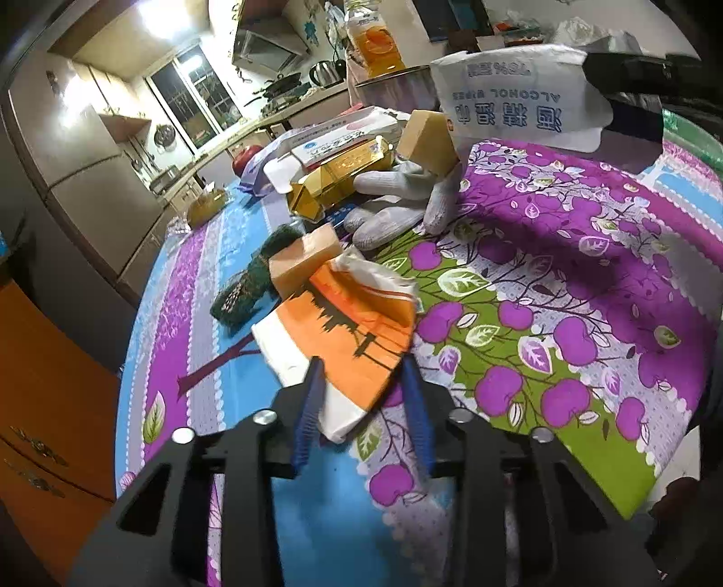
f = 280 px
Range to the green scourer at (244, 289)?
~18.5 centimeters
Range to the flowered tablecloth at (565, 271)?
~12.2 centimeters
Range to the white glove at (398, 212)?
~18.7 centimeters
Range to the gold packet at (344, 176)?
~20.5 centimeters
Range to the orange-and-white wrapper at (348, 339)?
~13.0 centimeters
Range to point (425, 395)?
~8.8 centimeters
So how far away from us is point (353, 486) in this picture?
~9.9 centimeters
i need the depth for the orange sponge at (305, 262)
~16.3 centimeters
